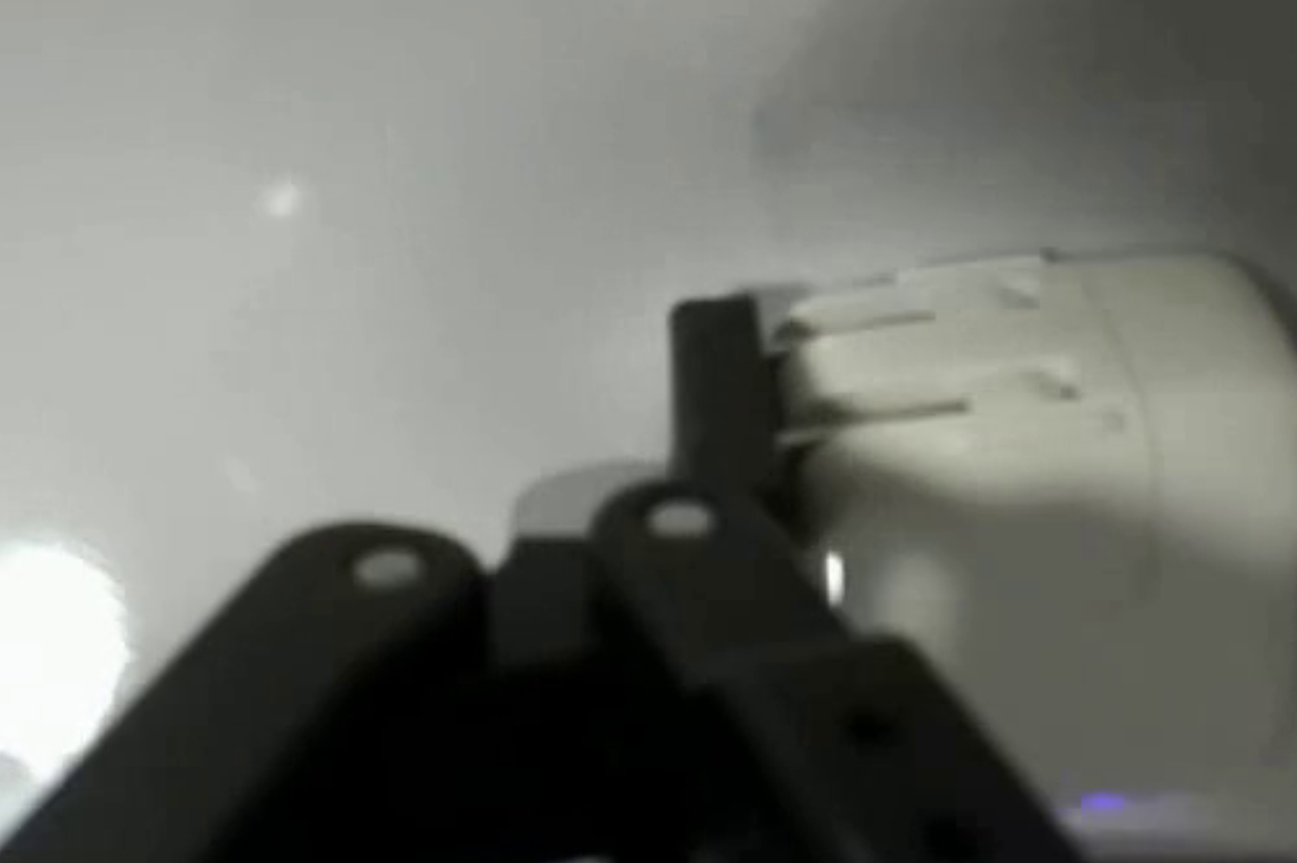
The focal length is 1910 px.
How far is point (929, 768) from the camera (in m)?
0.093
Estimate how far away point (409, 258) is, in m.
0.178
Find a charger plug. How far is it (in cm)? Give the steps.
Location: (1035, 521)
Opposite edges: (1051, 256), (1070, 789)
Size in pixels = sqrt((1070 - 1051)^2 + (789 - 256)^2) = 533 px
Real size: about 4.5 cm
Distance from the camera = focal length * real size / size in pixels = 1910 * 4.5 / 533 = 16.1 cm
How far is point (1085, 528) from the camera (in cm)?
15.0
